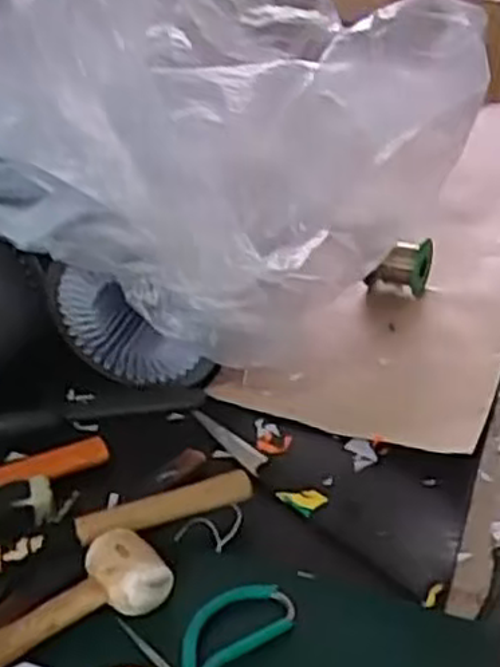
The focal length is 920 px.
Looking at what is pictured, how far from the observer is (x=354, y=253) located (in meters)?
0.85

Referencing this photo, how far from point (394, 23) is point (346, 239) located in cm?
21.1

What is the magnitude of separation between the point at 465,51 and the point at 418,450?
40.6cm

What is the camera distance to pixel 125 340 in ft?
2.74

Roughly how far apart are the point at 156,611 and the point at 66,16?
1.402 ft

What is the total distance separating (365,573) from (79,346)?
13.72 inches

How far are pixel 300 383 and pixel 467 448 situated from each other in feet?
0.58

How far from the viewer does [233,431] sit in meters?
0.80

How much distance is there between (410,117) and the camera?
894mm

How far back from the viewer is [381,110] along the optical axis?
0.88 metres

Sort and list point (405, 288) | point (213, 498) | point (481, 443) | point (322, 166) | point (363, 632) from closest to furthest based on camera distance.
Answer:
point (363, 632)
point (213, 498)
point (481, 443)
point (322, 166)
point (405, 288)

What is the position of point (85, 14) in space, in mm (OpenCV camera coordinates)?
(-113, -221, 676)

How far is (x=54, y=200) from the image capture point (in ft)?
2.52

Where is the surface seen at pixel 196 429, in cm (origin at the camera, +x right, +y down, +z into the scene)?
(-4.6, 8.4, 80.8)

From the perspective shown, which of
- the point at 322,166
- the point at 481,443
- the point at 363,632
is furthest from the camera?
the point at 322,166

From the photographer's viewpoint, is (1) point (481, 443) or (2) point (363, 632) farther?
(1) point (481, 443)

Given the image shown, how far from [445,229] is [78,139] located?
544 millimetres

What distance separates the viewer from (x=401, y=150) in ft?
2.90

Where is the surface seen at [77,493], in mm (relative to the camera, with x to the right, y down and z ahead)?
(-137, 129, 746)

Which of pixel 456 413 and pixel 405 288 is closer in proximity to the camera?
pixel 456 413

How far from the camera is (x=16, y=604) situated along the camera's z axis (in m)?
0.65

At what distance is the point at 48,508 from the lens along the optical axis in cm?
70.2

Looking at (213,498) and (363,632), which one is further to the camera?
(213,498)
